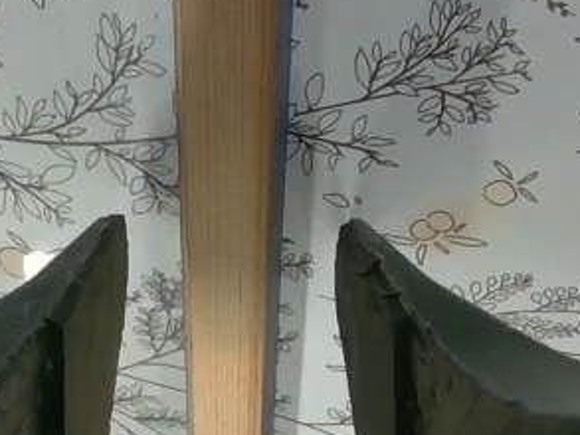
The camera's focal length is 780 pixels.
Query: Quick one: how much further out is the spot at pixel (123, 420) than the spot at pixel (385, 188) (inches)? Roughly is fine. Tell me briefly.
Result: I'd say 2 inches.
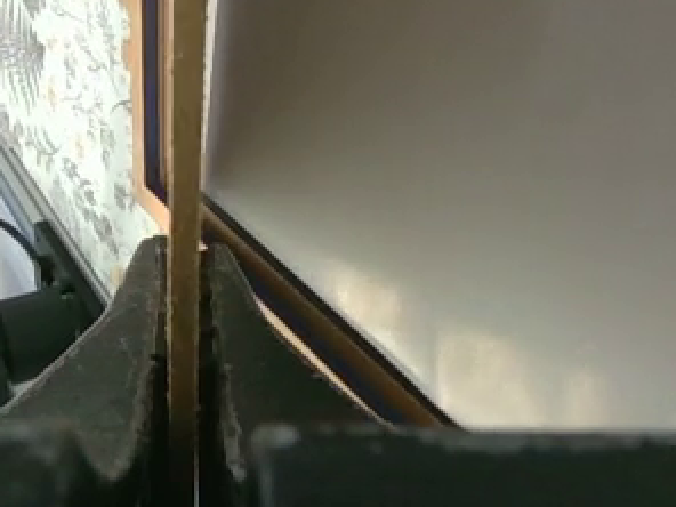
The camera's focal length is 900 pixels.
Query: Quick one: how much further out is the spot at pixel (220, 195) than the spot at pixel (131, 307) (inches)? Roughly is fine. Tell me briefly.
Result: I'd say 12 inches.
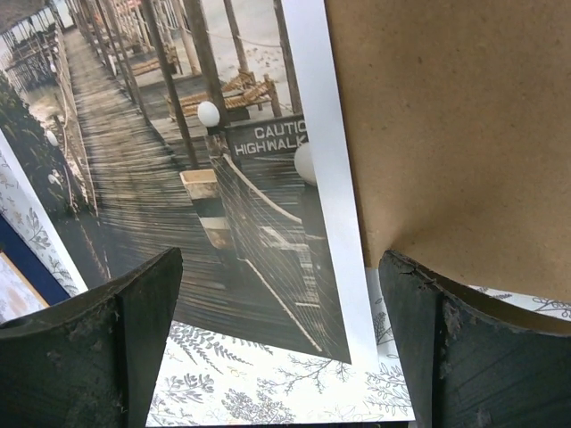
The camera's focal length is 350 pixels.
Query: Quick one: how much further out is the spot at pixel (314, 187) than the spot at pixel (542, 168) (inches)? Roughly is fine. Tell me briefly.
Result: I'd say 2 inches.
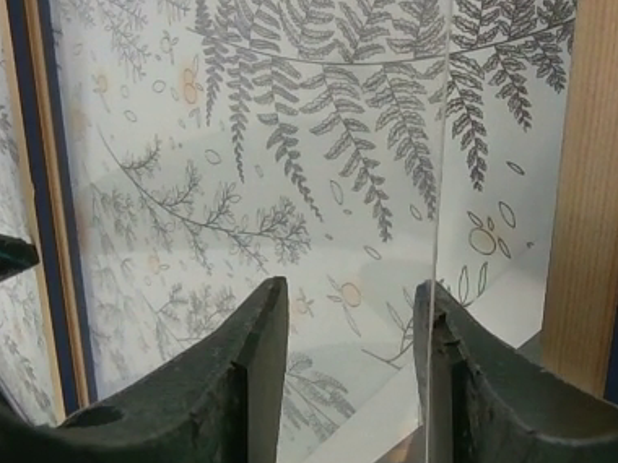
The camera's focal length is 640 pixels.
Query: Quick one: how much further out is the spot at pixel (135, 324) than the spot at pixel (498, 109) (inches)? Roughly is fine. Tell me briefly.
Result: I'd say 8 inches.
